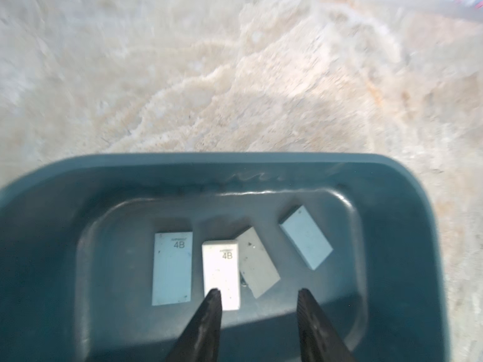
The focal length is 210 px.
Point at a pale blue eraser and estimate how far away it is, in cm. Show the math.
Position in the image: (173, 269)
Endpoints: (153, 268), (191, 269)
Apparent size = √((191 − 153)² + (269 − 268)²) = 38 px
Physical size ≈ 2.5 cm
Depth = focal length × physical size / apparent size = 210 × 2.5 / 38 = 13.8 cm
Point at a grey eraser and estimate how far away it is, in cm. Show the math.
Position in the image: (257, 263)
Endpoints: (239, 235), (268, 289)
Apparent size = √((268 − 239)² + (289 − 235)²) = 61 px
Physical size ≈ 4.4 cm
Depth = focal length × physical size / apparent size = 210 × 4.4 / 61 = 15.1 cm
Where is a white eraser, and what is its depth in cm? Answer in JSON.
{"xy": [221, 272], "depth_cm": 14.5}
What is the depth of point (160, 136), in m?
0.16
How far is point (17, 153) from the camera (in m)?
0.14
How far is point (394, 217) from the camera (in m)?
0.16
